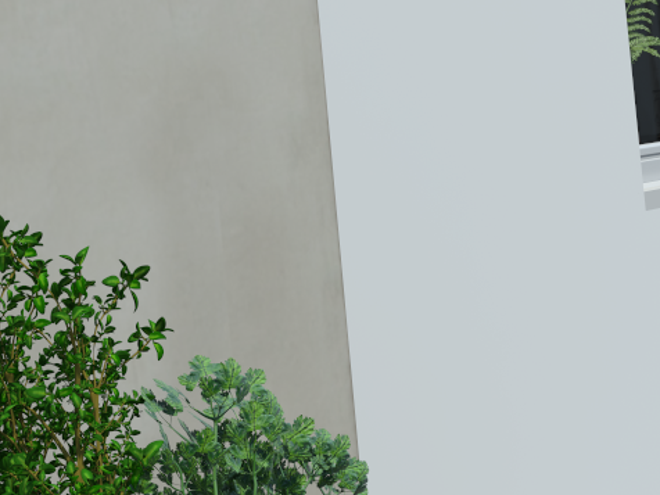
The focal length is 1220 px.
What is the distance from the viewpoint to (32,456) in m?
0.59

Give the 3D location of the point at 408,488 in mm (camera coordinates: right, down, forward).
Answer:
(127, 389, 2085)

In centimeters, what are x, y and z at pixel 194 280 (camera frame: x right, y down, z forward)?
(-19, 4, 170)

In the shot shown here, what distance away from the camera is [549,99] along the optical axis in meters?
2.28

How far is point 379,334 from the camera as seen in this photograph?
2035mm

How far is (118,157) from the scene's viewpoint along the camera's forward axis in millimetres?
1615

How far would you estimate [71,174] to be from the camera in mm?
1573

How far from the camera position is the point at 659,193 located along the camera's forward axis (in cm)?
250

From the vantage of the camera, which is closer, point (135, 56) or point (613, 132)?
point (135, 56)

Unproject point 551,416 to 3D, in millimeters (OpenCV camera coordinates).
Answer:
(401, 302, 2303)

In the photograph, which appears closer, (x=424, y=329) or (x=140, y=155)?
(x=140, y=155)

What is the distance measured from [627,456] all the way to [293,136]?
41.6 inches

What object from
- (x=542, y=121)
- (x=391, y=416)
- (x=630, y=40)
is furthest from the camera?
(x=630, y=40)

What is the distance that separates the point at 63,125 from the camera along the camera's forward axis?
1.56 m

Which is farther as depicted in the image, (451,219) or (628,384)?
(628,384)

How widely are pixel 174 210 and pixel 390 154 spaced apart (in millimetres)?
492

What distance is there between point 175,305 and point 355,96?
0.51 meters

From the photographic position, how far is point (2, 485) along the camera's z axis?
58cm

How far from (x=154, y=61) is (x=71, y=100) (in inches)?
5.4

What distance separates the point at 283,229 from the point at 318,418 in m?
0.28

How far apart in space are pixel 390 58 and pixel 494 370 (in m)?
0.59

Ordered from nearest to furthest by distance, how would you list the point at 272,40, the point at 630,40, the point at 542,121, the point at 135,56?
the point at 135,56, the point at 272,40, the point at 542,121, the point at 630,40

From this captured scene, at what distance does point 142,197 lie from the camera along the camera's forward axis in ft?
5.38
